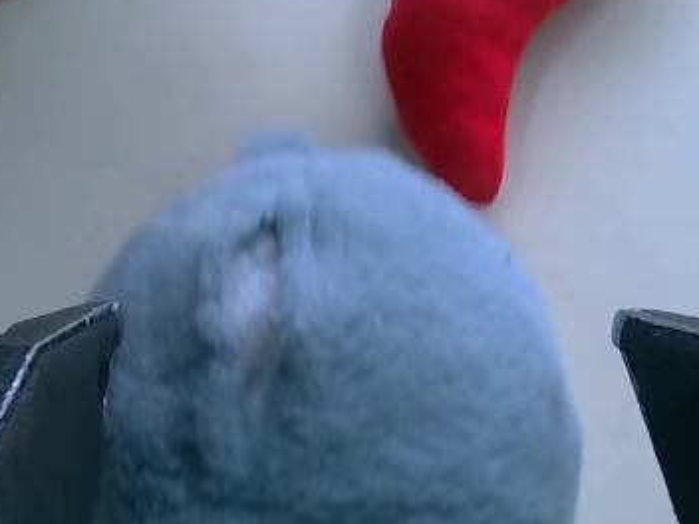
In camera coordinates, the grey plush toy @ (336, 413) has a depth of 94 mm.
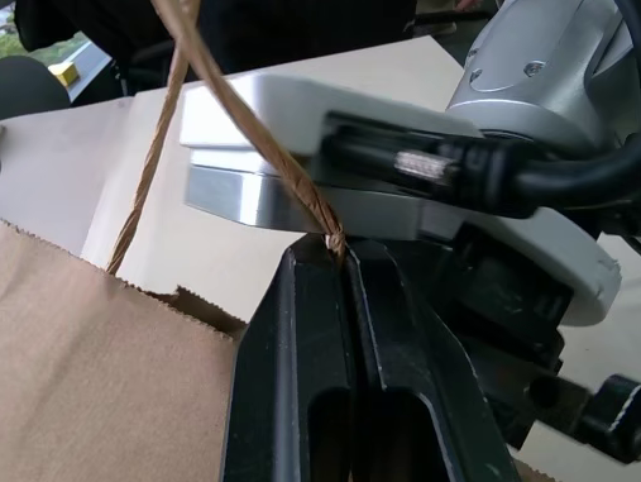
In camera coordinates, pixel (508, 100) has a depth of 144 mm.
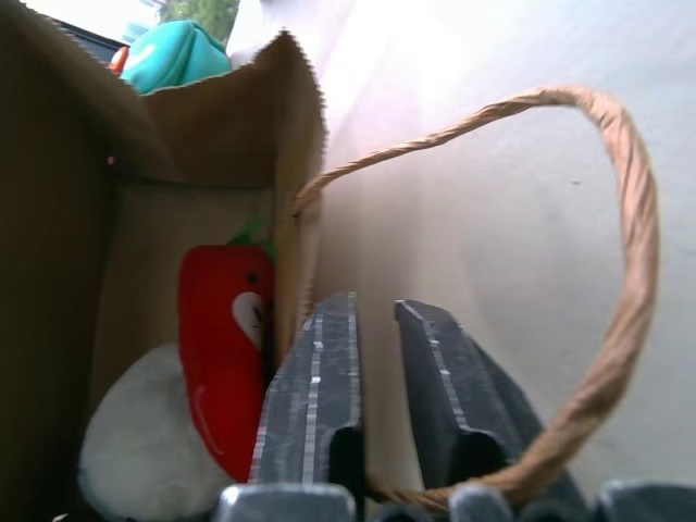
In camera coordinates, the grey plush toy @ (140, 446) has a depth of 159 mm.
